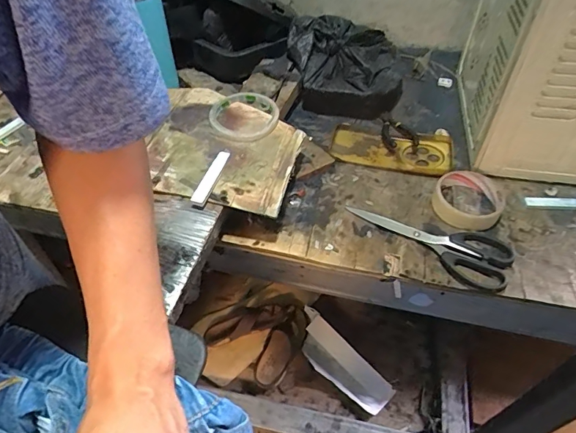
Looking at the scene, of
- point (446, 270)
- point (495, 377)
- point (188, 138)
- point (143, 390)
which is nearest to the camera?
point (143, 390)

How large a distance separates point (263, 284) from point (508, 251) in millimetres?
949

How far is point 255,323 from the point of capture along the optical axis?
1.25 metres

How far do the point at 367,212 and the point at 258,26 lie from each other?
32.3 cm

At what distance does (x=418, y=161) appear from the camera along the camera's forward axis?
1.917ft

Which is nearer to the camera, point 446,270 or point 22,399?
point 22,399

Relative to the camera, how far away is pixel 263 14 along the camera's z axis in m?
0.61

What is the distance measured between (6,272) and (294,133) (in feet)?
1.11

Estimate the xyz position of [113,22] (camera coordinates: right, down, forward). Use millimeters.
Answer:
(-98, -109, 235)

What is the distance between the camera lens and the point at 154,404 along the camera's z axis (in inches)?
11.29

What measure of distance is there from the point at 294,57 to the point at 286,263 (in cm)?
32.9

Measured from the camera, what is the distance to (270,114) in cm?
54.6

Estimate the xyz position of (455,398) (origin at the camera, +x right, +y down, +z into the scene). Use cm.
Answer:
(45.2, 49.1, 113.2)

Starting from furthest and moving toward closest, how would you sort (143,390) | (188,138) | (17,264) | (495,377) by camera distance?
(495,377)
(188,138)
(17,264)
(143,390)

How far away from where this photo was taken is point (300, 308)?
4.214 feet

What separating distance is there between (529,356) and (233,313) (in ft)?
2.77

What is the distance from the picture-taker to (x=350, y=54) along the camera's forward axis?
63.9cm

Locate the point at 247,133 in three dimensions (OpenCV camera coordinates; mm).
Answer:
(-51, -103, 523)

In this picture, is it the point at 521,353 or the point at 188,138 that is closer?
the point at 188,138

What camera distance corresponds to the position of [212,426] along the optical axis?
0.32 meters

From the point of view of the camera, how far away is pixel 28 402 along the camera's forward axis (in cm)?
29.1

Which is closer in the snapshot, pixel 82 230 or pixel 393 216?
pixel 82 230

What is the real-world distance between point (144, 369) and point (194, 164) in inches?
10.03
